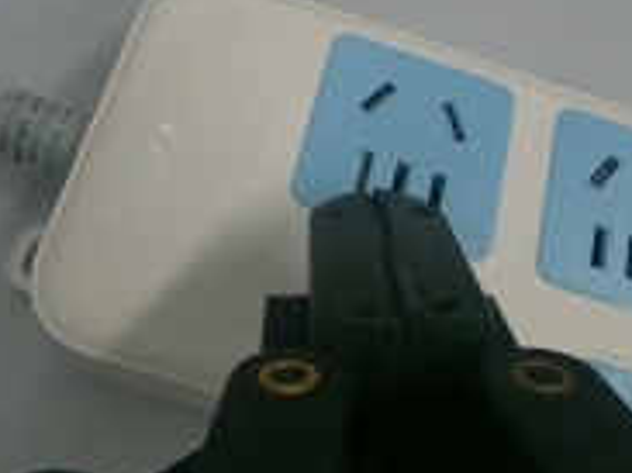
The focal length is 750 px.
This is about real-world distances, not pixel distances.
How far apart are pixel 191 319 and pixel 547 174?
6.6 centimetres

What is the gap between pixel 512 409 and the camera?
6.8 cm

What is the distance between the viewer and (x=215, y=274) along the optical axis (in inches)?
4.55

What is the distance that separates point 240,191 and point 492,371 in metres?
0.059

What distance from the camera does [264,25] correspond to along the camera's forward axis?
0.431 feet

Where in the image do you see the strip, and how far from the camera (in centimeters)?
(208, 157), 12.2 centimeters

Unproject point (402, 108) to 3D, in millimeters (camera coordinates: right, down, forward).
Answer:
(15, -22, 131)

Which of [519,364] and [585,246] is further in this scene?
[585,246]

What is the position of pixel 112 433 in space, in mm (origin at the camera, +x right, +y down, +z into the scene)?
(-36, 35, 133)

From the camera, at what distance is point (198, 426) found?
13.6 cm

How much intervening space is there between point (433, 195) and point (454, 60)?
0.028 metres

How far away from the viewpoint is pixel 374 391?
79mm

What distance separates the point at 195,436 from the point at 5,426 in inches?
1.29

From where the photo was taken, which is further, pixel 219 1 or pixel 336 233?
pixel 219 1

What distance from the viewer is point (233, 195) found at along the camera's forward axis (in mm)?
120

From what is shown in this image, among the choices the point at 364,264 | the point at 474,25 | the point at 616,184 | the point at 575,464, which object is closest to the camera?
the point at 575,464

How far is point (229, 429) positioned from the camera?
0.211ft

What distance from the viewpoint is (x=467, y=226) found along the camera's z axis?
12.6cm
